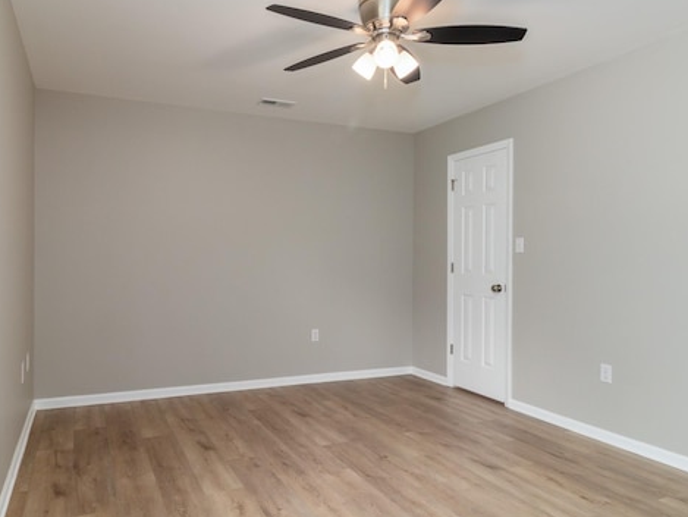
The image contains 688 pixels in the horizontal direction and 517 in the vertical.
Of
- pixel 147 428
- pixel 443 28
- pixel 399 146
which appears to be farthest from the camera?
pixel 399 146

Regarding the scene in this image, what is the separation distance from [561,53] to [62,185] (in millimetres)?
3785

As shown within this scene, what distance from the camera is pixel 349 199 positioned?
5.28 metres

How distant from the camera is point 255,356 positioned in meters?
4.82

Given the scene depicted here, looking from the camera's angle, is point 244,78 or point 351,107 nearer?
point 244,78

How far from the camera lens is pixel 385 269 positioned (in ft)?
17.8

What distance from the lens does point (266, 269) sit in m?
4.88

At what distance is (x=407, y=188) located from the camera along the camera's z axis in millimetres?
5529

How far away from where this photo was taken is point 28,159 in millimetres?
3726

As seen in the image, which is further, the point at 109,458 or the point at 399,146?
the point at 399,146

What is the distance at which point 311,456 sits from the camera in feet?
10.3

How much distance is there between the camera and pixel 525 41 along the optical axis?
317 cm

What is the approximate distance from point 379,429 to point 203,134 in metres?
2.91

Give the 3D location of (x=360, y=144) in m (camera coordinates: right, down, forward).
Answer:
(0.16, -1.15, 5.32)

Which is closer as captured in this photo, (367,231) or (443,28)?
(443,28)

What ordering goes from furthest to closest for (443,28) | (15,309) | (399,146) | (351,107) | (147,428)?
1. (399,146)
2. (351,107)
3. (147,428)
4. (15,309)
5. (443,28)

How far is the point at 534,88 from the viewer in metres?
3.99

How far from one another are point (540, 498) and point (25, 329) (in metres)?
3.33

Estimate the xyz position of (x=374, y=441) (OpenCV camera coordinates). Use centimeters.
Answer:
(20, 120, 342)

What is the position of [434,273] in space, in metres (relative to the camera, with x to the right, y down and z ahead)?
(0.90, 0.15, 5.19)

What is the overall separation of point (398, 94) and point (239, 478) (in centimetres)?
303

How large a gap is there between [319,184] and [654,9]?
3.07 metres

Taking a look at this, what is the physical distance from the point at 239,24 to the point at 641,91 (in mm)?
2440
